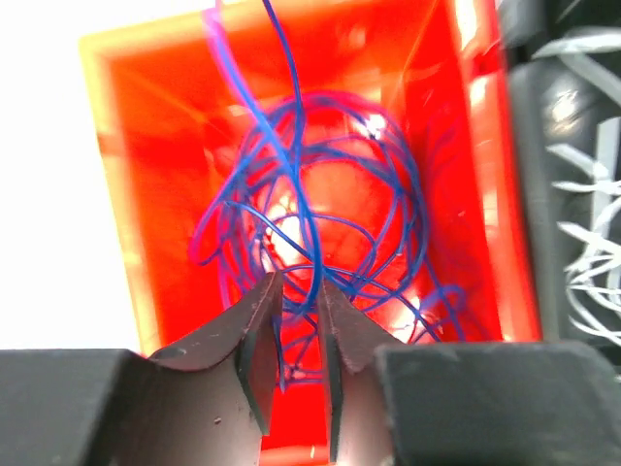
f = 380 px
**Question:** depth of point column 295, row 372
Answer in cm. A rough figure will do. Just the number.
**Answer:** 19

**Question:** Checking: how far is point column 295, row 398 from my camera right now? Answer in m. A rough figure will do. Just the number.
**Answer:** 0.18

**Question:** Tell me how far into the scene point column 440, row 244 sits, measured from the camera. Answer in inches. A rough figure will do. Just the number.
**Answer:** 6

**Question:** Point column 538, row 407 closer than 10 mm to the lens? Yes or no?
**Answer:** no

